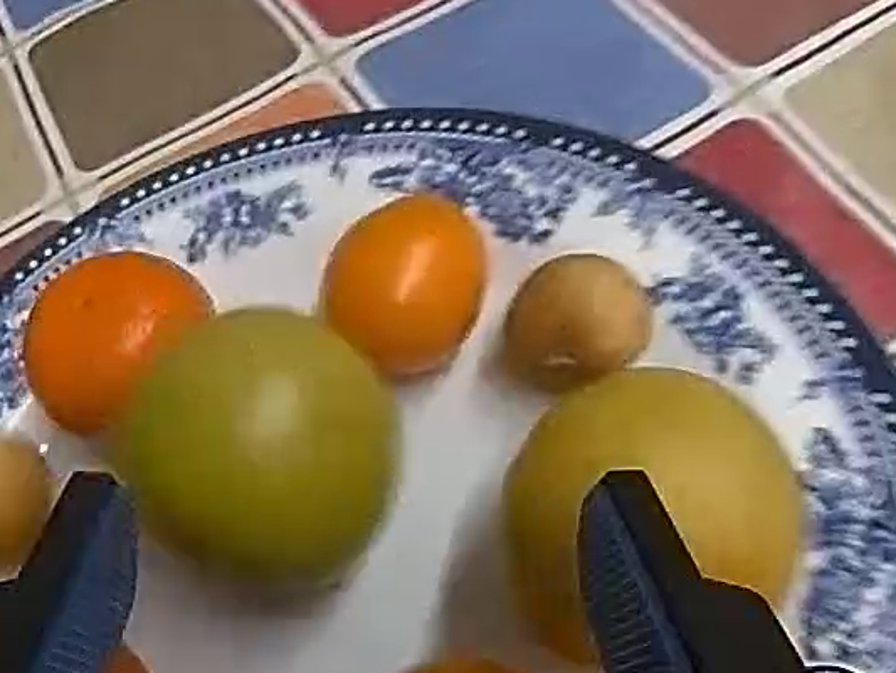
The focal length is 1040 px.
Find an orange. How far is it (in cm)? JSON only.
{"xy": [111, 315], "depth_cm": 19.3}
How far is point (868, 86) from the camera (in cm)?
23.0
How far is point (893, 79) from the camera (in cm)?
23.0
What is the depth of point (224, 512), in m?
0.148
